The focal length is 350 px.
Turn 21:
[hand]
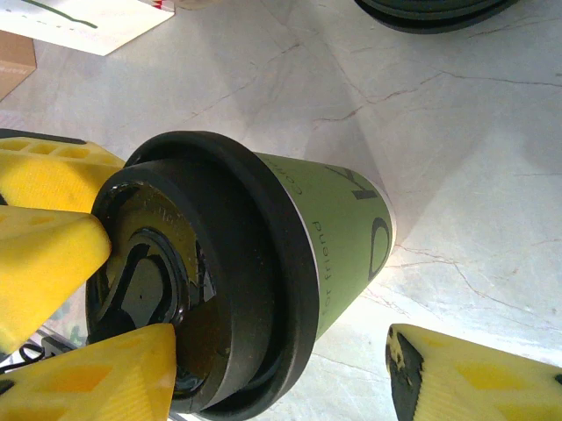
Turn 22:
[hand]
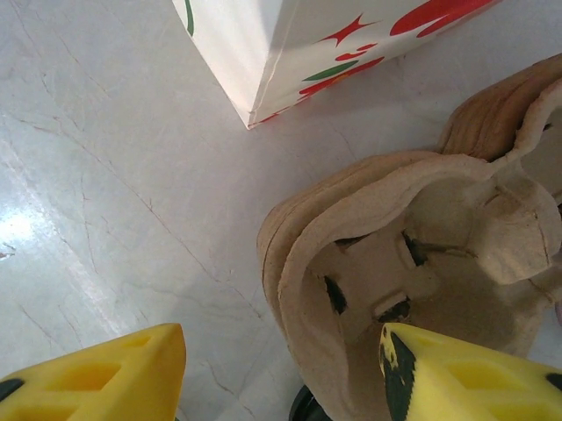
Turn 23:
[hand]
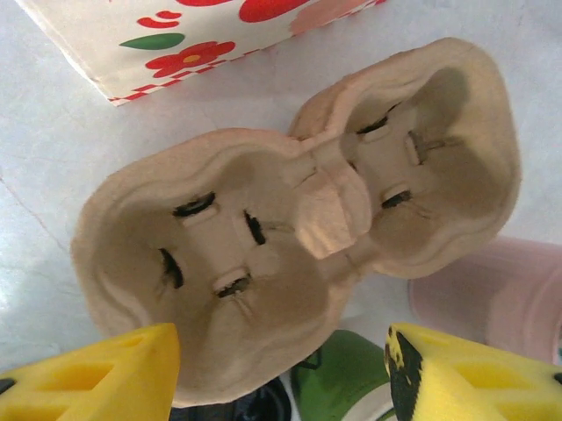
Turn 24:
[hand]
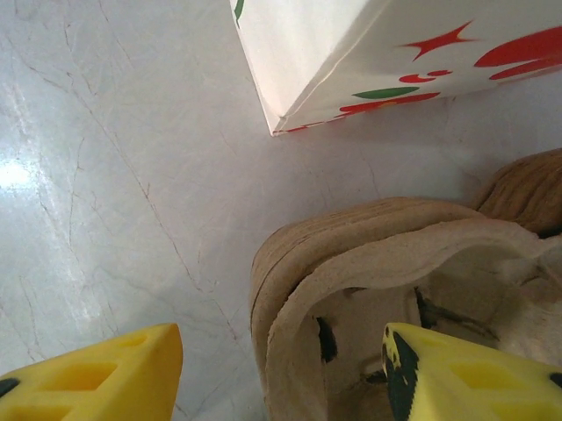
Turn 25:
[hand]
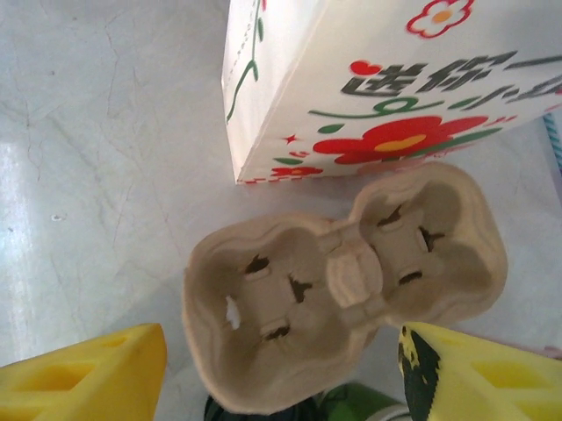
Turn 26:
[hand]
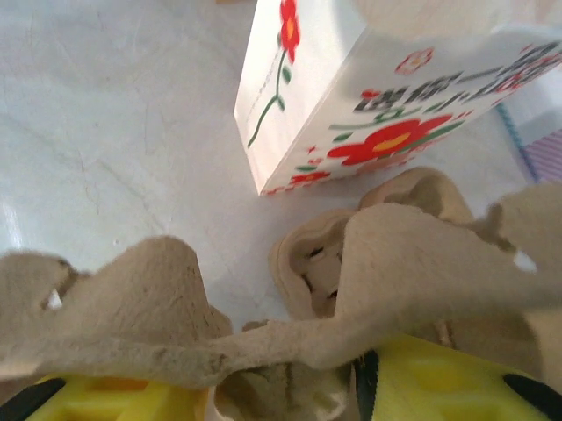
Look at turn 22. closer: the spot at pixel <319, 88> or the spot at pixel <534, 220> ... spot at pixel <534, 220>
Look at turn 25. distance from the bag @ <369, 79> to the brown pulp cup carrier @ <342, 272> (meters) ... 0.117
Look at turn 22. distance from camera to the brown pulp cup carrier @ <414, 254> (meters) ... 0.175
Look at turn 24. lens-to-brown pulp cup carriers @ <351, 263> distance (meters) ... 0.099
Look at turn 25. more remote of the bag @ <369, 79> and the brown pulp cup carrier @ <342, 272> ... brown pulp cup carrier
